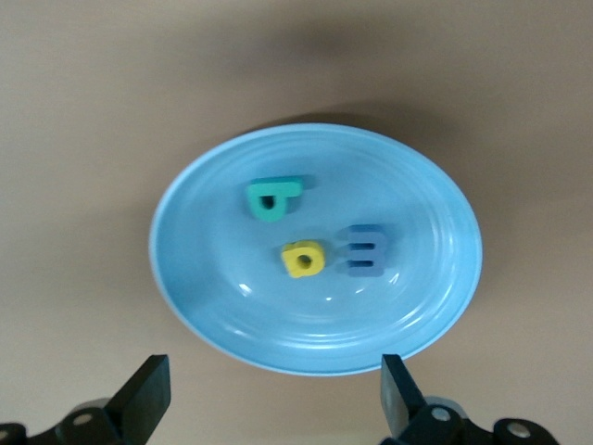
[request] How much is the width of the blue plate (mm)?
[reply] about 190 mm
